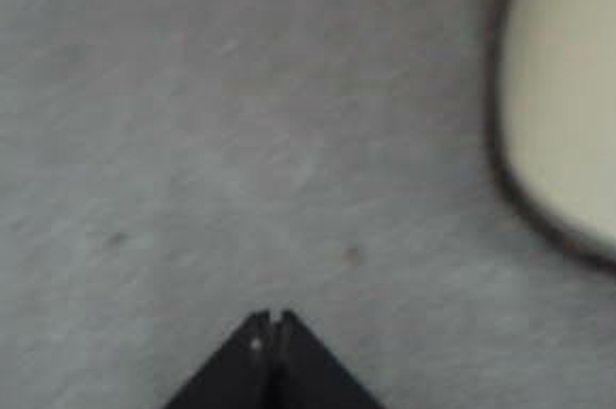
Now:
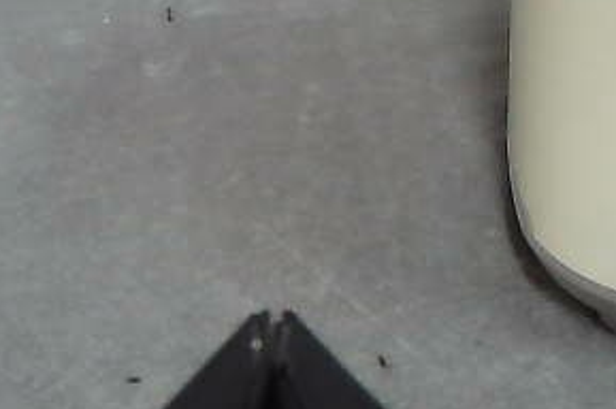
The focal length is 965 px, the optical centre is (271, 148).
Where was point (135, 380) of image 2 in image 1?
[119, 239]
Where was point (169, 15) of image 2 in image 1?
out of view
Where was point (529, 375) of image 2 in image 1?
[486, 284]
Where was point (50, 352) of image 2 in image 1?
[38, 201]
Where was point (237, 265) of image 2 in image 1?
[225, 137]
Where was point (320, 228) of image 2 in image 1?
[308, 111]
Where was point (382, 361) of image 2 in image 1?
[353, 252]
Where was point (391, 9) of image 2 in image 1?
out of view
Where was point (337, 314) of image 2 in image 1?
[316, 200]
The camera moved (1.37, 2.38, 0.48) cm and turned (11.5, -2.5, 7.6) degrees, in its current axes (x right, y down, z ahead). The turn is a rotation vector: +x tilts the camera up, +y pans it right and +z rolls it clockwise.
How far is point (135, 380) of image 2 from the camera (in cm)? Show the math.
In image 1: (119, 239)
Lens distortion: small
Corrected for the turn = (119, 239) rotated by (-11.5, 2.5, -7.6) degrees = (183, 457)
Parallax in y = 457 - 380 = 77 px
Pixels from centre = 457 - 148 = 309 px
Depth = (focal length × move down - pixels from centre × move ahead) / parallax = (965 × 2.38 - 309 × 0.48) / 77 = (2296.7 - 148.32) / 77 = 2148.38 / 77 = 27.9 cm
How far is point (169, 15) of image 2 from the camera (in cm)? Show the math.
In image 1: out of view, so can't triangulate
Depth by eye ≈ 47.9 cm
